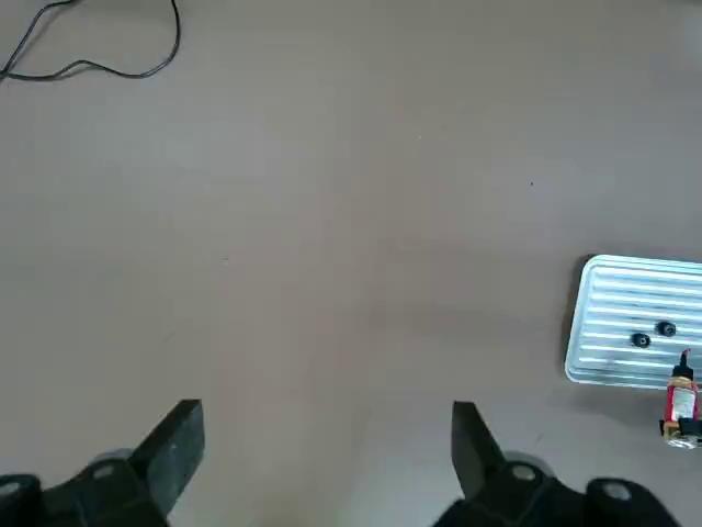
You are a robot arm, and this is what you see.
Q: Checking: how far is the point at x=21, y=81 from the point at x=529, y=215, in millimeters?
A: The segment joining the point at x=21, y=81 and the point at x=529, y=215 has a length of 723mm.
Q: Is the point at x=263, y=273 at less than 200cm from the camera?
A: Yes
